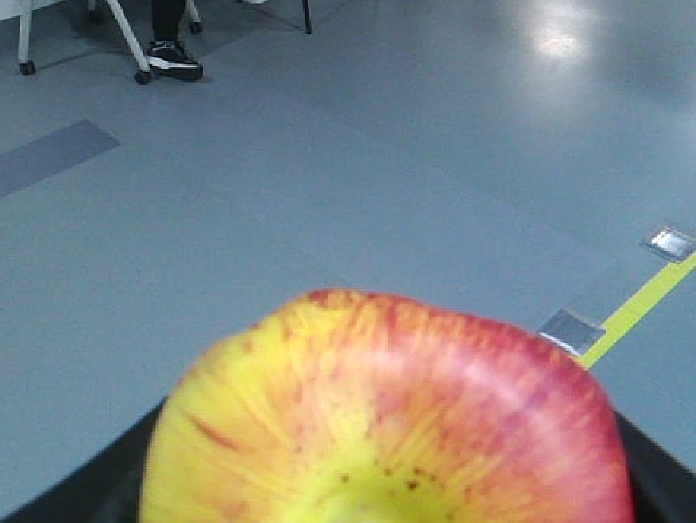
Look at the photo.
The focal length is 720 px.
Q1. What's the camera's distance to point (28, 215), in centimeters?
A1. 220

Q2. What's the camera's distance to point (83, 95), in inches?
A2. 108

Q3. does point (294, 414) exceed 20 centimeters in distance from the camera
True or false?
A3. False.

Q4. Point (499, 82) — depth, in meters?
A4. 2.62

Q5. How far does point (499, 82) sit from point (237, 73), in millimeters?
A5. 997

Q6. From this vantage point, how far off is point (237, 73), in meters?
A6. 2.81

